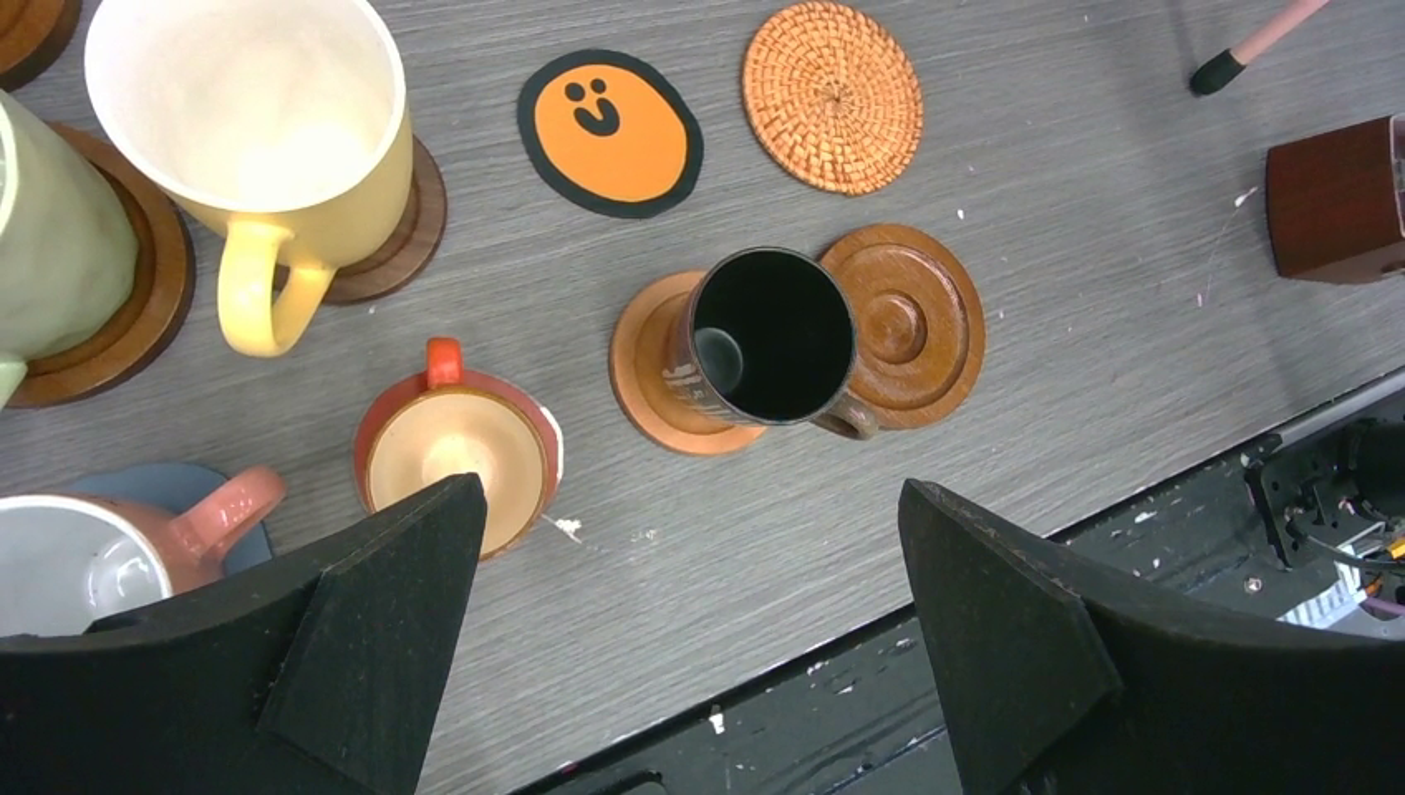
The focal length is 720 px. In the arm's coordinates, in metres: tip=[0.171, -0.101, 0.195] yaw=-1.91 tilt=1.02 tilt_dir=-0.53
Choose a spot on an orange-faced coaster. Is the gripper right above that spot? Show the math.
Orange-faced coaster: pixel (612, 133)
Spot straight below the gripper: (571, 486)
Gap right in the picture ≈ 0.014 m
Gap up in the picture ≈ 0.169 m
Picture right, in the arm's axes = (cos(yaw), sin(yaw)) = (cos(-1.91), sin(-1.91)) = (-0.333, -0.943)
Picture up, in the arm's axes = (-sin(yaw), cos(yaw)) = (0.943, -0.333)
Move = gap right × picture right + gap up × picture up = 0.014 × (-0.333, -0.943) + 0.169 × (0.943, -0.333) = (0.155, -0.069) m
Target = tip + move = (0.171, -0.101) + (0.155, -0.069) = (0.326, -0.170) m
Distance to move = √(0.155² + (-0.069)²) = 0.170 m
Lined up (within 0.02 m)? 0.170 ≥ 0.02, so no
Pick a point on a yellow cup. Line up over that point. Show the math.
Yellow cup: pixel (246, 91)
Spot straight below the gripper: (571, 486)
Gap right in the picture ≈ -0.127 m
Gap up in the picture ≈ 0.140 m
Picture right, in the arm's axes = (cos(yaw), sin(yaw)) = (cos(-1.91), sin(-1.91)) = (-0.333, -0.943)
Picture up, in the arm's axes = (-sin(yaw), cos(yaw)) = (0.943, -0.333)
Move = gap right × picture right + gap up × picture up = -0.127 × (-0.333, -0.943) + 0.140 × (0.943, -0.333) = (0.174, 0.073) m
Target = tip + move = (0.171, -0.101) + (0.174, 0.073) = (0.345, -0.028) m
Distance to move = √(0.174² + 0.073²) = 0.189 m
Lined up to begin with (within 0.02 m)? 0.189 ≥ 0.02, so no
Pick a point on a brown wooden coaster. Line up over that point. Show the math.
Brown wooden coaster: pixel (75, 373)
Spot straight below the gripper: (571, 486)
Gap right in the picture ≈ -0.187 m
Gap up in the picture ≈ 0.041 m
Picture right, in the arm's axes = (cos(yaw), sin(yaw)) = (cos(-1.91), sin(-1.91)) = (-0.333, -0.943)
Picture up, in the arm's axes = (-sin(yaw), cos(yaw)) = (0.943, -0.333)
Move = gap right × picture right + gap up × picture up = -0.187 × (-0.333, -0.943) + 0.041 × (0.943, -0.333) = (0.101, 0.163) m
Target = tip + move = (0.171, -0.101) + (0.101, 0.163) = (0.272, 0.062) m
Distance to move = √(0.101² + 0.163²) = 0.192 m
Lined up to begin with (within 0.02 m)? 0.192 ≥ 0.02, so no
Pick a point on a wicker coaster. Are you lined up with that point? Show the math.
Wicker coaster: pixel (832, 90)
Spot straight below the gripper: (571, 486)
Gap right in the picture ≈ 0.133 m
Gap up in the picture ≈ 0.210 m
Picture right, in the arm's axes = (cos(yaw), sin(yaw)) = (cos(-1.91), sin(-1.91)) = (-0.333, -0.943)
Picture up, in the arm's axes = (-sin(yaw), cos(yaw)) = (0.943, -0.333)
Move = gap right × picture right + gap up × picture up = 0.133 × (-0.333, -0.943) + 0.210 × (0.943, -0.333) = (0.154, -0.195) m
Target = tip + move = (0.171, -0.101) + (0.154, -0.195) = (0.325, -0.296) m
Distance to move = √(0.154² + (-0.195)²) = 0.248 m
Lined up (within 0.02 m)? 0.248 ≥ 0.02, so no
